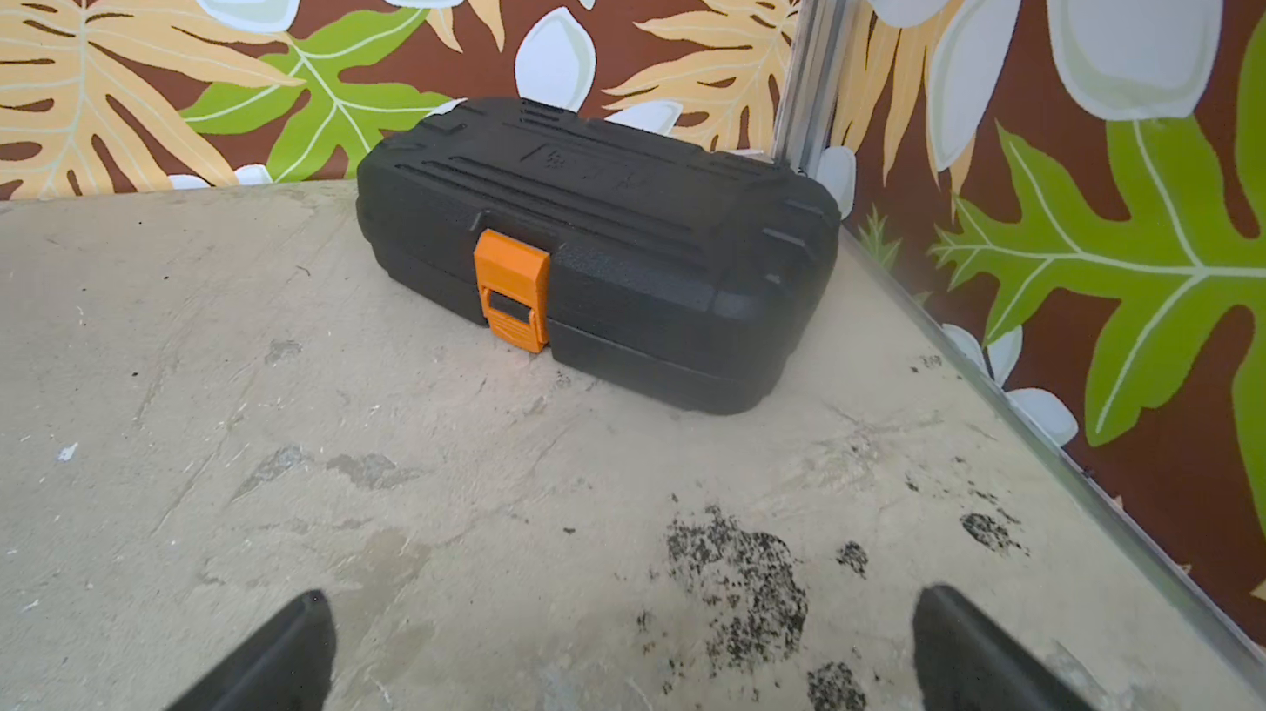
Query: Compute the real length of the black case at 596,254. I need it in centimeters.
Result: ~24 centimeters
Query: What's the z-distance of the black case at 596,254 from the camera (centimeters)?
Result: ~25 centimeters
